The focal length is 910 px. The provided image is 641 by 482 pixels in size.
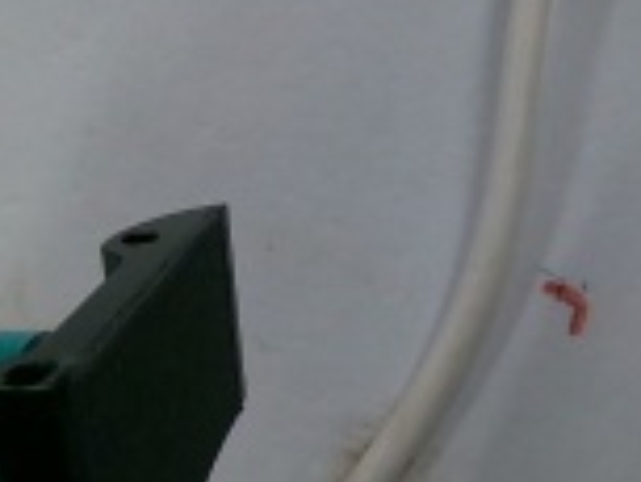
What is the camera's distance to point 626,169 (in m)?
0.17

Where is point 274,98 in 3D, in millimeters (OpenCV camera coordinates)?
(-8, -27, 179)

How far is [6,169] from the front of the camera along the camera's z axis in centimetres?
18.7

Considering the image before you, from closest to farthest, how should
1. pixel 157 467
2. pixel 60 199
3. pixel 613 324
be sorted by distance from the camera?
pixel 157 467 → pixel 613 324 → pixel 60 199

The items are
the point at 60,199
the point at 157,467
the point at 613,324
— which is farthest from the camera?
the point at 60,199

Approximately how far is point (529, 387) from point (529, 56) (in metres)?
0.06

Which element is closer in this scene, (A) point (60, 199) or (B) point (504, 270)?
(B) point (504, 270)

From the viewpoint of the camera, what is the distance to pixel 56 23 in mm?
188

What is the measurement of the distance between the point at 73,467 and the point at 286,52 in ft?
0.39

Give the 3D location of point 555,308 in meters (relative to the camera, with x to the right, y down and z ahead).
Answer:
(0.044, 0.013, 0.166)

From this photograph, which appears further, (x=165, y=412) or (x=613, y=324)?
(x=613, y=324)

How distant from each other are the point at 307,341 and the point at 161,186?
41 mm

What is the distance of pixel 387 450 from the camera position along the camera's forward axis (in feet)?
0.54

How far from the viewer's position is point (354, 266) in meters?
0.17

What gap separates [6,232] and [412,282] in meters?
0.08

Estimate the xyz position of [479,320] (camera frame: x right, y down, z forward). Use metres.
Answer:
(0.030, 0.015, 0.165)

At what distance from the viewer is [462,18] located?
174 millimetres

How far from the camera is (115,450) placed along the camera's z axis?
0.262 ft

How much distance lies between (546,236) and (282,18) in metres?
0.07

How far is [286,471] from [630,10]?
10.9 cm

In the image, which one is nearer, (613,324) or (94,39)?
(613,324)

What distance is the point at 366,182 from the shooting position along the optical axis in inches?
6.86

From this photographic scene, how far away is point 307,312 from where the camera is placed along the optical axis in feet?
0.57
